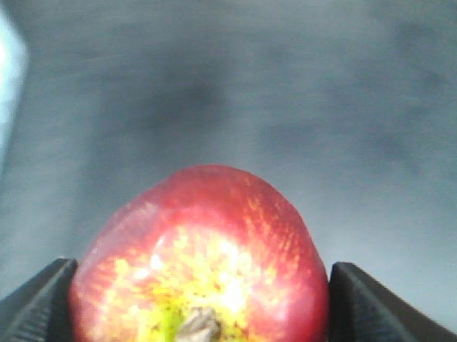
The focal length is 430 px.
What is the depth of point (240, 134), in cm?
29.7
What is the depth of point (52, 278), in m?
0.104
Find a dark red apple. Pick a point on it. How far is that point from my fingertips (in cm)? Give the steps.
Where the fingertips would meet: pixel (207, 292), depth ~ 12.0 cm
Dark red apple: pixel (198, 292), depth ~ 9.9 cm
Forward = object depth - fingertip depth = 9.9 - 12.0 = -2.1 cm
Right of the fingertips ~ -0.2 cm
Down from the fingertips ~ -0.5 cm
Distance = sqrt(forward**2 + right**2 + down**2) = sqrt((-2.1)**2 + (-0.2)**2 + (-0.5)**2) = 2.2 cm
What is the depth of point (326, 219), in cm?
27.8
